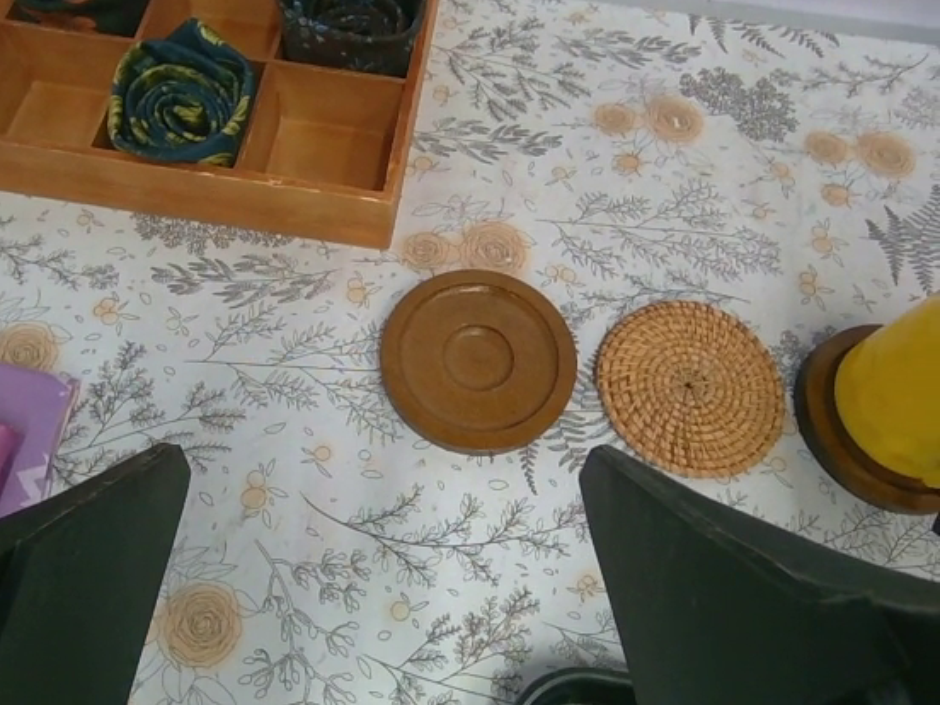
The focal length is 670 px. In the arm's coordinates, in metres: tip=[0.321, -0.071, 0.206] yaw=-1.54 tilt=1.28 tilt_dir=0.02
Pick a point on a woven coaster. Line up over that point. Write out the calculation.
Woven coaster: pixel (688, 384)
Where the gripper would land: (369, 571)
Offset right in the image ≈ 0.177 m
Offset up in the image ≈ 0.102 m
Image right, in the arm's axes = (cos(yaw), sin(yaw)) = (cos(-1.54), sin(-1.54)) = (0.031, -1.000)
Image up, in the arm's axes = (-sin(yaw), cos(yaw)) = (1.000, 0.031)
Move = offset right × image right + offset up × image up = 0.177 × (0.031, -1.000) + 0.102 × (1.000, 0.031) = (0.107, -0.174) m
Goal = tip + move = (0.321, -0.071) + (0.107, -0.174) = (0.428, -0.245) m
Length of the move = √(0.107² + (-0.174)²) = 0.204 m
Lined up before moving (within 0.02 m)? 0.204 ≥ 0.02, so no
